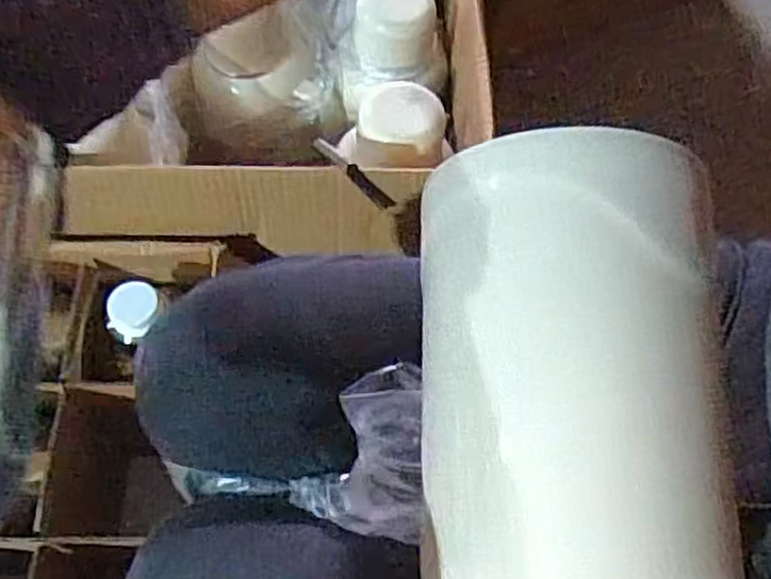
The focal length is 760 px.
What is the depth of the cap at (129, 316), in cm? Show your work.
Edge pixels: (131, 280), (131, 344)
Actual size ≈ 5.5 cm
Apparent size = 344 − 280 = 64 px
Distance from the camera = focal length × actual size / apparent size = 760 × 5.5 / 64 = 65.3 cm
